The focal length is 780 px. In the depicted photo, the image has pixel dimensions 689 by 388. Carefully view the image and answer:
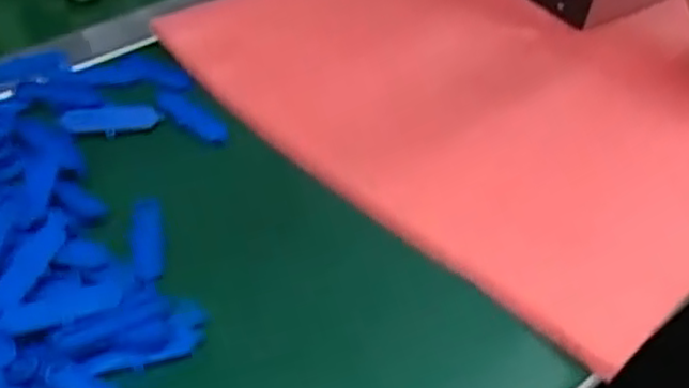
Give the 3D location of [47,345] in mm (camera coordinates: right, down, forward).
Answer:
(-129, 66, 324)

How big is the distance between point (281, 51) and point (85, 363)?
255 millimetres

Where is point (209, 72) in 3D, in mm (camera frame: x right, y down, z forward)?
(-86, -76, 484)

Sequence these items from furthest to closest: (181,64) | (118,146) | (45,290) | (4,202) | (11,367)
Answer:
(181,64)
(118,146)
(4,202)
(45,290)
(11,367)

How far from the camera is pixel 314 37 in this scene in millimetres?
511

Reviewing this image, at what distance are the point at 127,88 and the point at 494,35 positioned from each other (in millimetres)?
245

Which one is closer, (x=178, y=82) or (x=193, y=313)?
(x=193, y=313)

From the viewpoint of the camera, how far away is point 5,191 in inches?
15.32

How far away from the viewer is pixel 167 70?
0.493m

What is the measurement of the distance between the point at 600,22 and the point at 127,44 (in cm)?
32.0

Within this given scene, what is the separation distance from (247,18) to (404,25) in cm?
10.5

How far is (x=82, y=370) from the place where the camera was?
0.318 m

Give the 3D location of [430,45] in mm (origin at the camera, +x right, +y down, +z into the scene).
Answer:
(55, -98, 525)

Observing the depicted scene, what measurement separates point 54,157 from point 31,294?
100 millimetres

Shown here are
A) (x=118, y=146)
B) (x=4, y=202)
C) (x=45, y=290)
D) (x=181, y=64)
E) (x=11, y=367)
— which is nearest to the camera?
(x=11, y=367)

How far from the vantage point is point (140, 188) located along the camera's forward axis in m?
0.404

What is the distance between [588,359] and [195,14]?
0.326 metres

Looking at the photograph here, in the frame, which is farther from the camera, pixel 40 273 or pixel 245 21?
pixel 245 21

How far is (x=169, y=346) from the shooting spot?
33.5 centimetres

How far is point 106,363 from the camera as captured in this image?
323 mm

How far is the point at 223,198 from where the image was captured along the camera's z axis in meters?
0.412

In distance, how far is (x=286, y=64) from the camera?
1.621ft

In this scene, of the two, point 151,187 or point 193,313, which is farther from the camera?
point 151,187
